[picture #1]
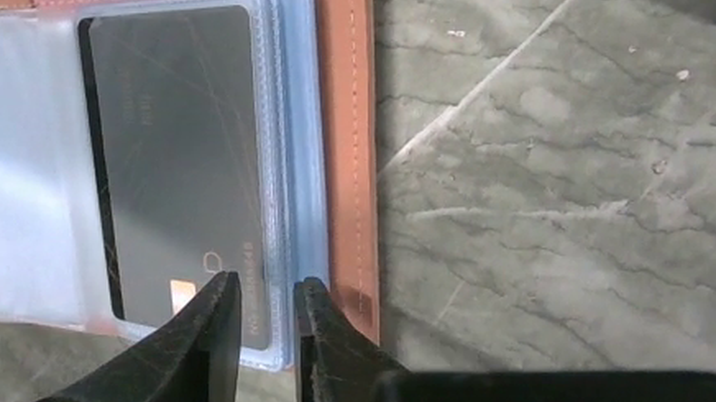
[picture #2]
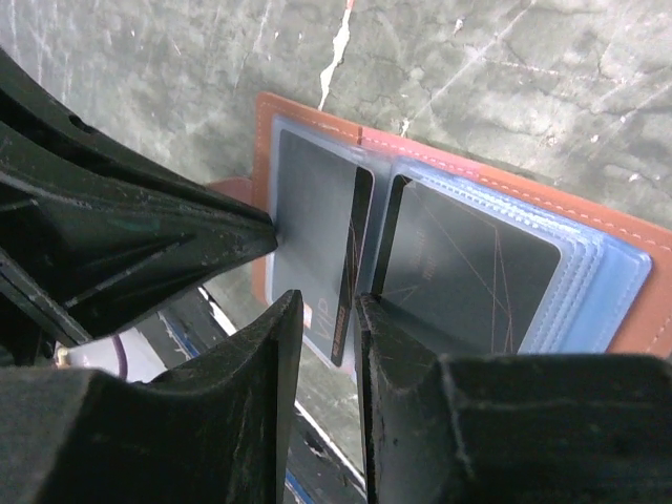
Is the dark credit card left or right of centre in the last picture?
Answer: right
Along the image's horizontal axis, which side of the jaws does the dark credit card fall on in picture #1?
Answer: left
